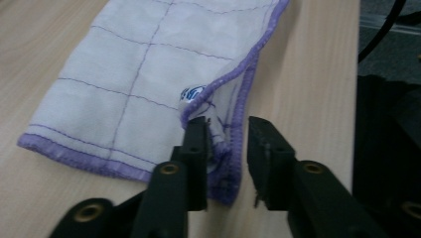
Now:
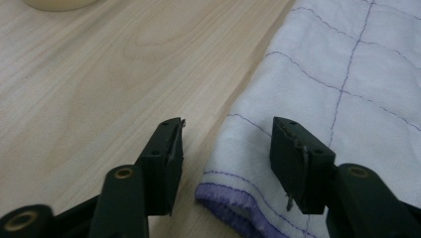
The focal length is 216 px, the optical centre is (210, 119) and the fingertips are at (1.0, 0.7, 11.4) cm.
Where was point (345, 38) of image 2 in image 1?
[159, 5]
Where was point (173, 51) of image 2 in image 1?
[27, 51]
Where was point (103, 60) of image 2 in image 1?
out of view
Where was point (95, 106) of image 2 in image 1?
out of view
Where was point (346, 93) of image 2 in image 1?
[152, 45]
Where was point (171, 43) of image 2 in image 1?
[25, 46]
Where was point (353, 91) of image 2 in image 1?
[158, 41]
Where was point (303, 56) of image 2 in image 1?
[116, 24]
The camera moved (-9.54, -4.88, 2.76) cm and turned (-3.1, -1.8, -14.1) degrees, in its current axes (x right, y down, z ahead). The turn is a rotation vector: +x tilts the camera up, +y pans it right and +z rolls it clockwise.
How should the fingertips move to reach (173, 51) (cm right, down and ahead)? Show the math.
In image 1: (27, 51)
Lens distortion: small
Corrected for the turn = (27, 51) rotated by (3.1, 1.8, 14.1) degrees = (57, -2)
Parallax in x = 57 - 173 = -116 px
Pixels from centre = 57 - 210 = -153 px
Depth = (focal length * move right - pixels from centre * move ahead) / parallax = (216 * (-9.54) - (-153) * 2.76) / (-116) = (-2060.64 - (-422.28)) / (-116) = -1638.36 / (-116) = 14.1 cm
Right of the camera = (x - centre x) * depth / focal length = (173 - 210) * 14.1 / 216 = -2.4 cm
Down from the camera = (y - centre y) * depth / focal length = (51 - 119) * 14.1 / 216 = -4.4 cm
Offset = (right, down, depth) - fingertips = (-2.4, -4.4, 14.1) - (1.0, 0.7, 11.4) = (-3.4, -5.1, 2.7) cm
Between the fingers? no
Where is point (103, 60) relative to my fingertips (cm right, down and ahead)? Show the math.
In image 1: out of view, so can't triangulate
Depth by eye: about 13.1 cm
Right of the camera = (x - centre x) * depth / focal length = (103 - 210) * 13.1 / 216 = -6.5 cm
Down from the camera = (y - centre y) * depth / focal length = (60 - 119) * 13.1 / 216 = -3.6 cm
Offset = (right, down, depth) - fingertips = (-6.5, -3.6, 13.1) - (1.0, 0.7, 11.4) = (-7.5, -4.3, 1.7) cm
Between the fingers? no
